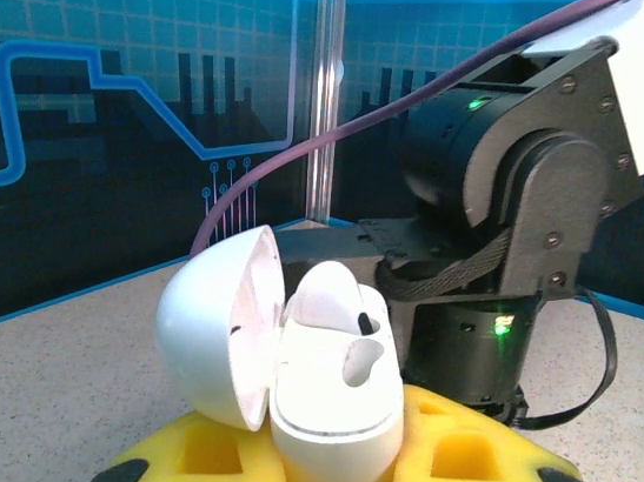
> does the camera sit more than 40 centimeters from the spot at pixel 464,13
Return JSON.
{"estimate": true}
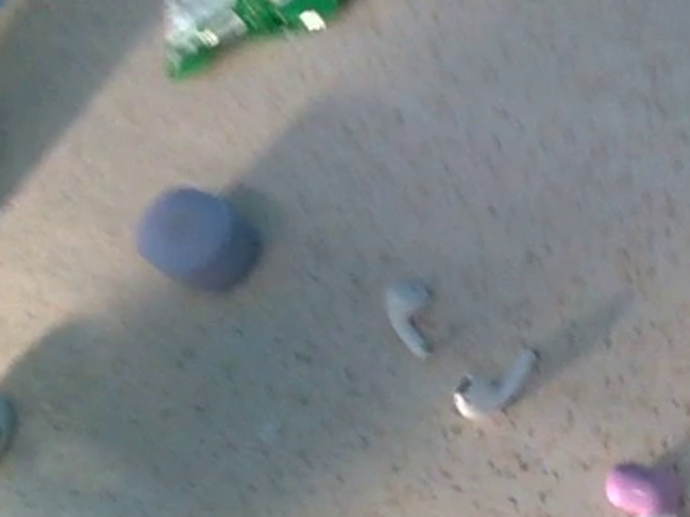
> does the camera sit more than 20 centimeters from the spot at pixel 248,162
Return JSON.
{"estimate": true}
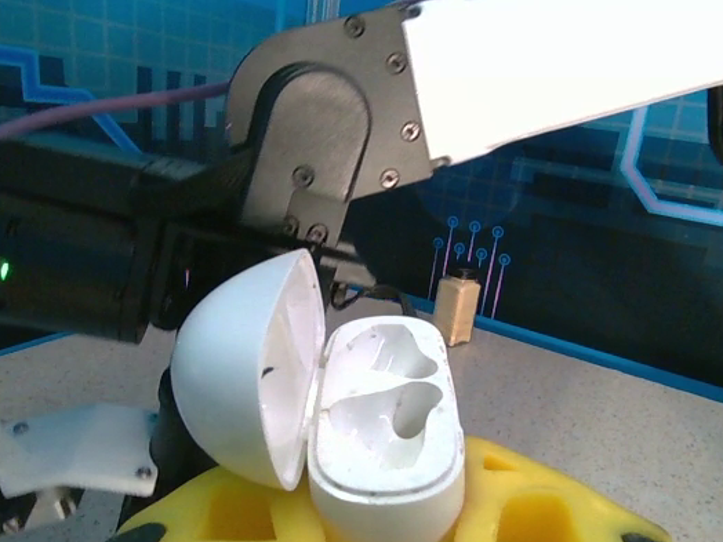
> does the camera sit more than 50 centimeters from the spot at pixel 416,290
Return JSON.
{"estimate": true}
